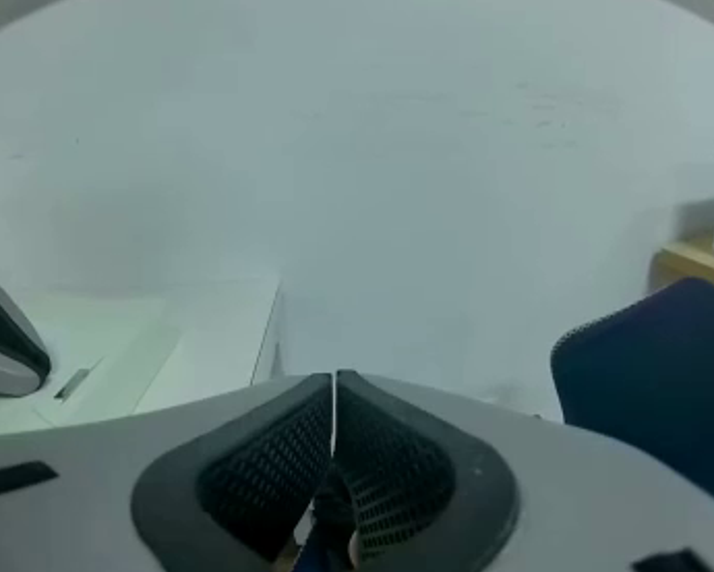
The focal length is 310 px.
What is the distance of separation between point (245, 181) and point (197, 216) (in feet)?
0.340

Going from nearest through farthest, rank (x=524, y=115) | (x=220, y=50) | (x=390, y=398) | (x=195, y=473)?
1. (x=195, y=473)
2. (x=390, y=398)
3. (x=220, y=50)
4. (x=524, y=115)

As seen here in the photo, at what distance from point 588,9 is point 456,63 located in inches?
13.42

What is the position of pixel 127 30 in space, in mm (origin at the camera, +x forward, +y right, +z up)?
(328, -381, 409)

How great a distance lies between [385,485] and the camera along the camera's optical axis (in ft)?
0.288

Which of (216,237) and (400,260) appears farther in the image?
(400,260)

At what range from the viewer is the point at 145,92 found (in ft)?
1.242

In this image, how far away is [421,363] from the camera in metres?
0.641

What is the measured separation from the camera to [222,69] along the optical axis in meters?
0.384

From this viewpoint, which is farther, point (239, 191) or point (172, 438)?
point (239, 191)

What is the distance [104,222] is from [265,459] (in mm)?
591

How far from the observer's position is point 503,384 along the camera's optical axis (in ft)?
2.296

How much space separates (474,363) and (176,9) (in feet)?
2.861

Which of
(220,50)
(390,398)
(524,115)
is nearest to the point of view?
(390,398)

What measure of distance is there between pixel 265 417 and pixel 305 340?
513 millimetres

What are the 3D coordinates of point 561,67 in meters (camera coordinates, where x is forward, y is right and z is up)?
(0.436, 0.390, 0.379)

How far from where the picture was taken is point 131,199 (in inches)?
17.60

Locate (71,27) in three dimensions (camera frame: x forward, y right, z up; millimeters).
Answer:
(302, -508, 434)

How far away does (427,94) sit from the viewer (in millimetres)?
437

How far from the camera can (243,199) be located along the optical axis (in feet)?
1.548

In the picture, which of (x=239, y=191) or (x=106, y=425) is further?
(x=239, y=191)

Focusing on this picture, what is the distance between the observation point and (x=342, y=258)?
532mm

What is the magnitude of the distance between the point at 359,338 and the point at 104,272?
0.504 m
